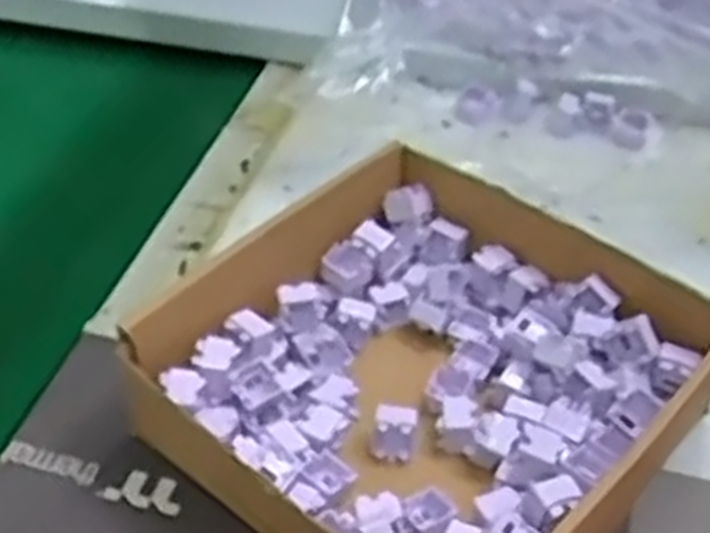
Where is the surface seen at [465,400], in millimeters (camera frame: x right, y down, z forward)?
(52, 63, 497)

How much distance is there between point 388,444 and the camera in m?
0.48

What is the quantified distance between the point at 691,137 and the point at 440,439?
1.132 ft

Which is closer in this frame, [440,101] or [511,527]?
[511,527]

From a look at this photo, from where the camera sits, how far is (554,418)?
0.47m

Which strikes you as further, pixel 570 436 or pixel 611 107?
pixel 611 107

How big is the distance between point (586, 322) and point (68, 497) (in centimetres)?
25.5

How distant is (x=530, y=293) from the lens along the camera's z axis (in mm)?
537

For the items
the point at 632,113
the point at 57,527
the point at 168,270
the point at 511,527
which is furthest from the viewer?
the point at 632,113

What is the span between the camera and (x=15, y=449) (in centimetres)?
49.0

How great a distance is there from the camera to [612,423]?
0.47 meters

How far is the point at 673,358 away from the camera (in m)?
0.49

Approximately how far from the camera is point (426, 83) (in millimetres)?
747

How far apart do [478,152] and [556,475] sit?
12.36 inches

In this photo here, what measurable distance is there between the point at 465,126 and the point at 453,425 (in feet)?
0.95

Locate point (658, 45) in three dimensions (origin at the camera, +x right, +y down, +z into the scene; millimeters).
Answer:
(180, -131, 629)

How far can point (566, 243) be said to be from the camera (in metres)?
0.54

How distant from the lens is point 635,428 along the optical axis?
1.555 feet

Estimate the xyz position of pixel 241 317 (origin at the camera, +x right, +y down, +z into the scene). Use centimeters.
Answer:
(-5.3, 2.4, 50.1)

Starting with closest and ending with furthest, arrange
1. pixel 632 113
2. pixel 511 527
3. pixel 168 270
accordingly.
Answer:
1. pixel 511 527
2. pixel 168 270
3. pixel 632 113

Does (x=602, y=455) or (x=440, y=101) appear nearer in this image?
(x=602, y=455)

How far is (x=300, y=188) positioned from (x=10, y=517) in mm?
259

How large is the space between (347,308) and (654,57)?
258 millimetres
